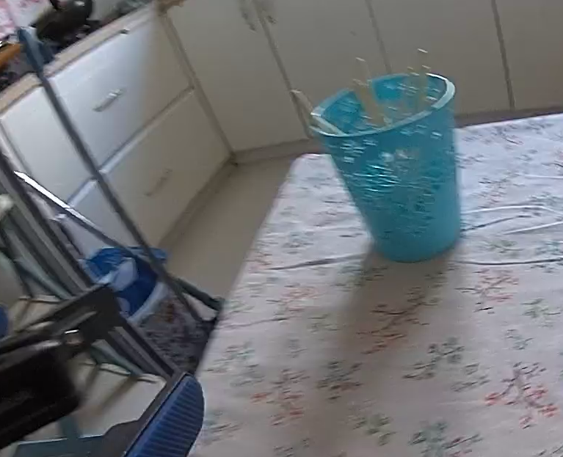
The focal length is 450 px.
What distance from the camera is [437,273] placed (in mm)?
421

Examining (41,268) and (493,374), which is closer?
(493,374)

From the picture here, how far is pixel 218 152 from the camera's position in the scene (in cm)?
183.3

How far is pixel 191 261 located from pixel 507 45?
122.6cm

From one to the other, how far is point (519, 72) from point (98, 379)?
1.351 m

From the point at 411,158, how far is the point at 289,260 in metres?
0.216

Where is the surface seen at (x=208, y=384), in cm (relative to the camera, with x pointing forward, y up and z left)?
(42.5, -15.0, 7.7)

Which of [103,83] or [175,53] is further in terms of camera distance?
[175,53]

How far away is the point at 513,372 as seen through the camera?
0.299m

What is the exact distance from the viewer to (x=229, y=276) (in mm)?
1358

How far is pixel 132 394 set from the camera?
1.982 feet

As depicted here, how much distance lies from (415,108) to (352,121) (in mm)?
68

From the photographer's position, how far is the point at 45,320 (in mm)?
141

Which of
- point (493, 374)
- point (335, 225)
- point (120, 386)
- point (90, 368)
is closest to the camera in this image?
point (493, 374)

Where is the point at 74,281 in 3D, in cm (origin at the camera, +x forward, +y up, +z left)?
(69.1, -8.1, 34.8)

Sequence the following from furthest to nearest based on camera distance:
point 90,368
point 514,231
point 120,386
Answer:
point 90,368 > point 120,386 > point 514,231

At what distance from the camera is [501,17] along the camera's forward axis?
110.2 cm

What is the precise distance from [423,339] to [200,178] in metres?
1.474

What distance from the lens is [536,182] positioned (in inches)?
17.97

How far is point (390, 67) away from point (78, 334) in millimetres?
1411

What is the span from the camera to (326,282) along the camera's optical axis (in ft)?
1.567

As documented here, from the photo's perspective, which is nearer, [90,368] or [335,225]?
[335,225]

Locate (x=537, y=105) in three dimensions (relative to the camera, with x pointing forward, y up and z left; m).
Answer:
(1.232, 0.407, -0.793)
